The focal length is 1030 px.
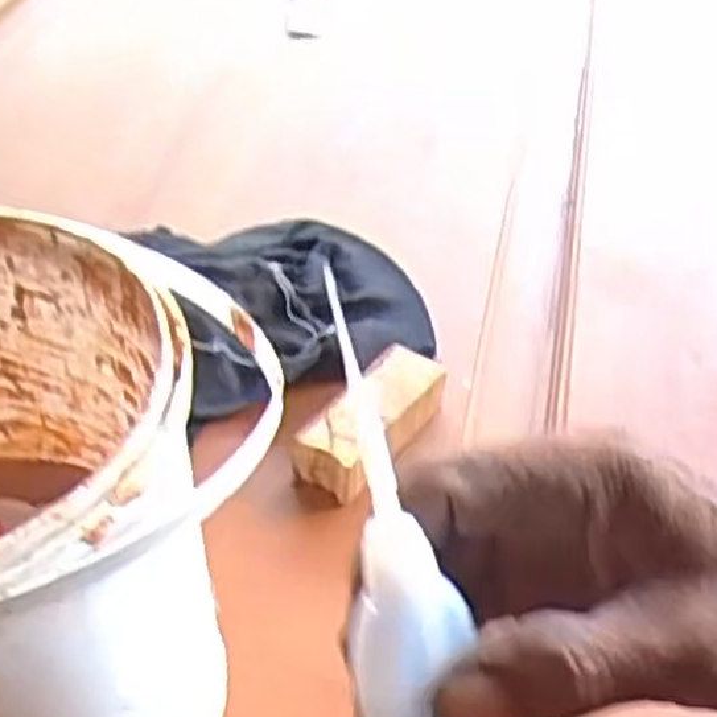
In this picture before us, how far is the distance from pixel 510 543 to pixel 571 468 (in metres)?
0.028

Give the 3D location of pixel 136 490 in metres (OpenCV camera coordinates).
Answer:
(-0.063, 0.038, 0.290)

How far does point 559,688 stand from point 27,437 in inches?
11.67

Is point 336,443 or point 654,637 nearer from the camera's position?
point 654,637

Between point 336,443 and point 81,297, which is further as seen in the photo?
point 336,443

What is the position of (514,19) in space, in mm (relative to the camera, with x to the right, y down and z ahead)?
(176, -381, 1181)

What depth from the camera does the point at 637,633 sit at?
24.2 cm

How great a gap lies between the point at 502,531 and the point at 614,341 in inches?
15.82

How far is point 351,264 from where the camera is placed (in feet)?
2.173

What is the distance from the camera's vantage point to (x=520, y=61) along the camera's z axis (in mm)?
1197

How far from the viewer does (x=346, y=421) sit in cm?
53.5

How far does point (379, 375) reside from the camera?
56.1 cm

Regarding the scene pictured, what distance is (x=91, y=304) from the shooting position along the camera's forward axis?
39.2 centimetres

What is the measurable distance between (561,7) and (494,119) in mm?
148

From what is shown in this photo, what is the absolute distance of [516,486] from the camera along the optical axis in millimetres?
258

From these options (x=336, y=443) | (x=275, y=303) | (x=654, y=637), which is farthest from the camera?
(x=275, y=303)

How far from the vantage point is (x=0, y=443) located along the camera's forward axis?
45.9cm

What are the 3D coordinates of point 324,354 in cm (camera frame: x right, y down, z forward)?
(-1.9, -0.2, 56.9)

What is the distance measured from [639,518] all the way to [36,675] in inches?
7.11

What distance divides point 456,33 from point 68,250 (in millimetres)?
912

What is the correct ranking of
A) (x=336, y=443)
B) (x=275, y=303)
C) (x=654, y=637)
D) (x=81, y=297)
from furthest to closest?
(x=275, y=303)
(x=336, y=443)
(x=81, y=297)
(x=654, y=637)

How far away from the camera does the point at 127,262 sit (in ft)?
1.206
